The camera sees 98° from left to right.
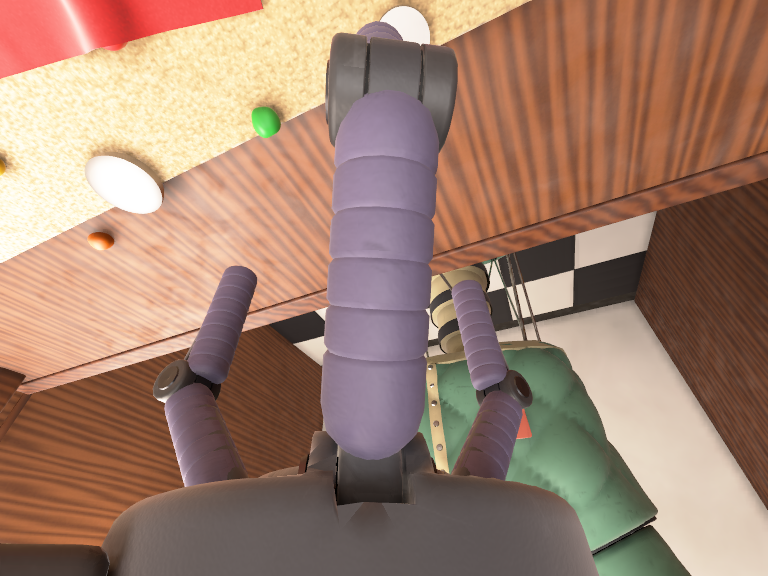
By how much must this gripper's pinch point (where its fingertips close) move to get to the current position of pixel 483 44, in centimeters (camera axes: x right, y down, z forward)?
(8.2, -15.8, 11.9)

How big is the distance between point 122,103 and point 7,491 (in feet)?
3.28

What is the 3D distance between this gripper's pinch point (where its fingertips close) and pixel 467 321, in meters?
0.06

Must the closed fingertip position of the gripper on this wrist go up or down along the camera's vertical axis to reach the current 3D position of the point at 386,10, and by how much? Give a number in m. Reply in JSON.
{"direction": "up", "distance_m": 0.160}

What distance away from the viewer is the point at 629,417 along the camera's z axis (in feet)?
4.60

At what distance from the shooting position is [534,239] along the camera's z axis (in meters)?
0.39

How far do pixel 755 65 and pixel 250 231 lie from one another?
47.1 centimetres

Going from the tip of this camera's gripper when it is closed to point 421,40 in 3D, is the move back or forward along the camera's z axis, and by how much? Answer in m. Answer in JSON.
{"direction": "forward", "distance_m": 0.100}

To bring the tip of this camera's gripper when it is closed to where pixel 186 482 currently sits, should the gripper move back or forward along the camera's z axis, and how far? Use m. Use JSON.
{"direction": "back", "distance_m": 0.045}

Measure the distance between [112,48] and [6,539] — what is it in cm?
107.8

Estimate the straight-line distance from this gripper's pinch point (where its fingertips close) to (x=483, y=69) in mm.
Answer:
216

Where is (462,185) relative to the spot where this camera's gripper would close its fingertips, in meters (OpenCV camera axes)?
(0.088, -0.082, 0.211)

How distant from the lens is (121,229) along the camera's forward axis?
37.1cm

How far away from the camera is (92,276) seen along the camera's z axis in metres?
0.43

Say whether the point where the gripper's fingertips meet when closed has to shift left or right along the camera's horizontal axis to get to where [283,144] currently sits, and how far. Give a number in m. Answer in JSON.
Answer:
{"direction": "left", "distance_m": 0.082}

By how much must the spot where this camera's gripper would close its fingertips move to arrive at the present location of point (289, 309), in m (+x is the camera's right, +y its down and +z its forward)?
(-0.129, 0.054, 0.356)

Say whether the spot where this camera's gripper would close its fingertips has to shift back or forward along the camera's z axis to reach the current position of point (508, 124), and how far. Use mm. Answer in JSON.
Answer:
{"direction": "forward", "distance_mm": 165}

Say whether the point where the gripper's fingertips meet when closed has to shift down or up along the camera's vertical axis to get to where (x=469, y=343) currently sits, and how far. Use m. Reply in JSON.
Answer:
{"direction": "down", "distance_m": 0.044}

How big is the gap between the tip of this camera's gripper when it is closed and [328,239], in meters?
0.27

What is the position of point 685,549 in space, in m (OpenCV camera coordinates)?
(1.019, 0.884, 1.130)
